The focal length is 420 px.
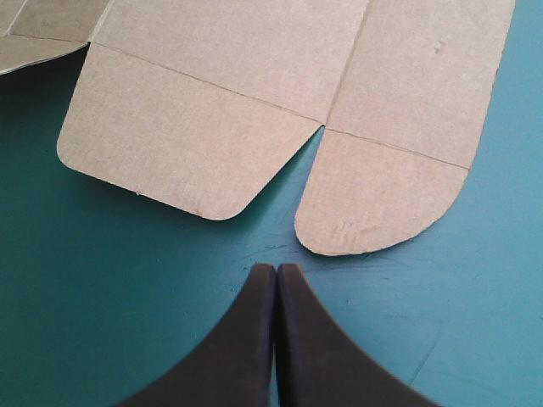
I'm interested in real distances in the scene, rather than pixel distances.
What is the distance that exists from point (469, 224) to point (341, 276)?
80 mm

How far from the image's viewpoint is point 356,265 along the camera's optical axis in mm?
244

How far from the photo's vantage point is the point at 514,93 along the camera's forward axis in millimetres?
261

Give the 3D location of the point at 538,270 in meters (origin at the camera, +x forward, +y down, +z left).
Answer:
(0.229, 0.047, -0.145)

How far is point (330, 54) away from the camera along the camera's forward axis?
28.4 centimetres

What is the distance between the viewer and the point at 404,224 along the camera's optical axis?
0.807 feet

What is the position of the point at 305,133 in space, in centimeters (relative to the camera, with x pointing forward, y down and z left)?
(26.7, -3.2, -2.2)

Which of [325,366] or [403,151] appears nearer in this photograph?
[325,366]

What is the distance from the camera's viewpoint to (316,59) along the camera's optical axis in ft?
0.931

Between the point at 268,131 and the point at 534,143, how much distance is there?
15.9cm

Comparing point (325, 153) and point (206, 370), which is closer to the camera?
point (206, 370)

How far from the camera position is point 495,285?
231 millimetres

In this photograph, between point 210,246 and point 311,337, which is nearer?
point 311,337

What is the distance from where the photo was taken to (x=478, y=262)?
0.236 metres

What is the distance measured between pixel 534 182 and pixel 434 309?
0.094m

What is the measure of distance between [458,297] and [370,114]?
0.394 ft

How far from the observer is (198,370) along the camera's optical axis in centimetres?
6.9

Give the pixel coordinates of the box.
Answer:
(212, 85)
